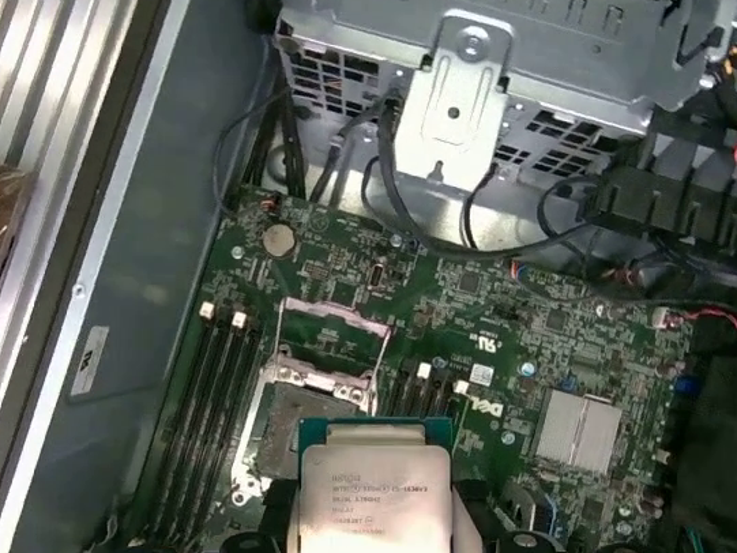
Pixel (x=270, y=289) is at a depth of 34 cm.
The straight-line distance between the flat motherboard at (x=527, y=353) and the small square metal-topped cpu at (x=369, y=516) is 21 cm.
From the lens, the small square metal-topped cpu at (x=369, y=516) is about 15 cm away.
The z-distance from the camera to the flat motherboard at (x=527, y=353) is 34 cm.
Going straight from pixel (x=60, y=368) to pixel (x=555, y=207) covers 30 cm.
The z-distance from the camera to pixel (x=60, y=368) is 19 cm.
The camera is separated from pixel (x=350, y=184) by 36 cm.
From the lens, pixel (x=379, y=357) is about 33 cm away.
